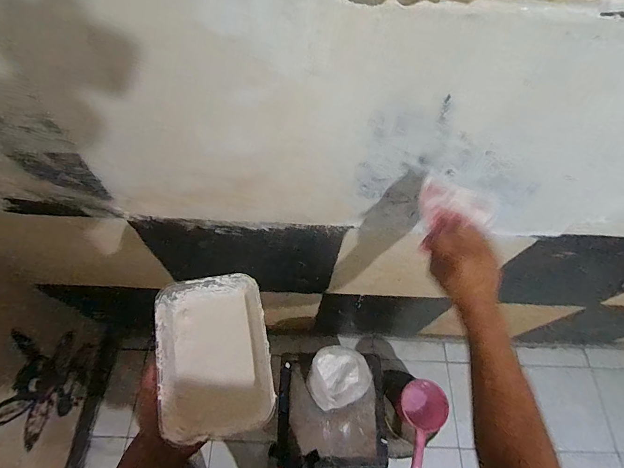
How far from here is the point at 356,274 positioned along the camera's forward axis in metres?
0.869

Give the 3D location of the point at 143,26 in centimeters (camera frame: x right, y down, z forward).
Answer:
(-16.3, -20.0, 34.8)

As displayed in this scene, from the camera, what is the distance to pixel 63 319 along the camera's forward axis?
1.018 metres

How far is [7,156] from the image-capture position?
0.517m

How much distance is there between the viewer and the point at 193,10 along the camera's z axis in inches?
13.09

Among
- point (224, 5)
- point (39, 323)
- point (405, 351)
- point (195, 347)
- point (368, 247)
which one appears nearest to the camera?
point (224, 5)

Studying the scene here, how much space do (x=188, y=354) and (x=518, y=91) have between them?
483 mm

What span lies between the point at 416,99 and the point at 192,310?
36.6cm

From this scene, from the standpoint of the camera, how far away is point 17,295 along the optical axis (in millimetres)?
857

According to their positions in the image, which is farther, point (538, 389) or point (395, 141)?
point (538, 389)

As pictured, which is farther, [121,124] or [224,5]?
[121,124]

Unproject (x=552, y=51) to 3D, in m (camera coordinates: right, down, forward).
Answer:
(0.241, -0.183, 0.361)

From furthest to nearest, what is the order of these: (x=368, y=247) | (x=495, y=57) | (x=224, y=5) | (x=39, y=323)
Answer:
(x=39, y=323) > (x=368, y=247) > (x=495, y=57) > (x=224, y=5)

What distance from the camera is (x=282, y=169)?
1.704 ft

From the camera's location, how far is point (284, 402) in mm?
992

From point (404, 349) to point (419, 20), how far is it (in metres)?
1.276

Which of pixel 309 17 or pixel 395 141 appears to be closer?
pixel 309 17

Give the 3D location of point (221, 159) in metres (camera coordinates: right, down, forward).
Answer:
(-0.131, -0.108, 0.518)

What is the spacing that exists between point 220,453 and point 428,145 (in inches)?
48.10

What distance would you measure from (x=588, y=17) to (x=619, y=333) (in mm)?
1527

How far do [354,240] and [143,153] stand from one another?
1.323 ft

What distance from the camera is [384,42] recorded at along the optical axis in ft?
1.155

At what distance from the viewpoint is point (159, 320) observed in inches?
15.81
